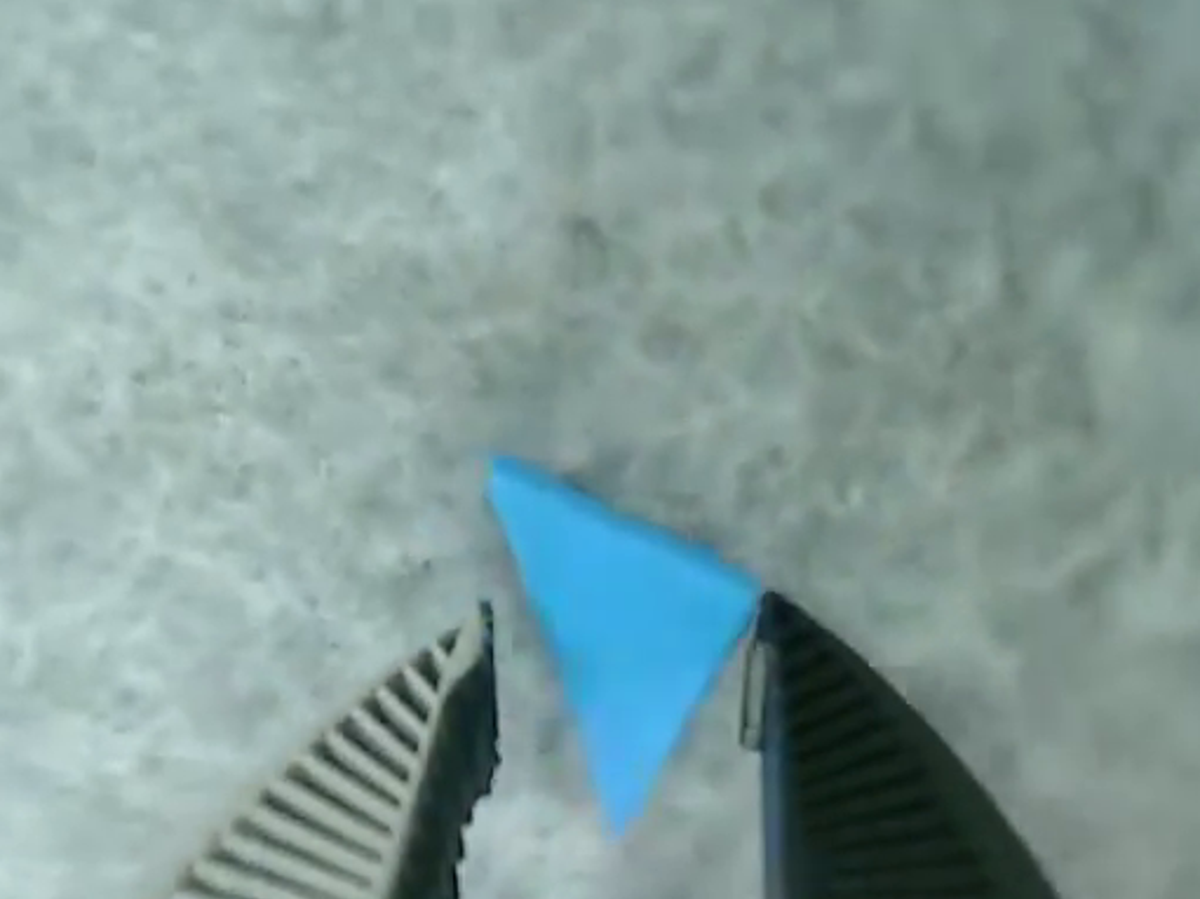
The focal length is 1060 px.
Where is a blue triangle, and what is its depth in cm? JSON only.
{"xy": [618, 599], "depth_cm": 11.6}
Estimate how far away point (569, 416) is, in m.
0.113
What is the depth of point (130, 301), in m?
0.108
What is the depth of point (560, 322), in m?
0.109
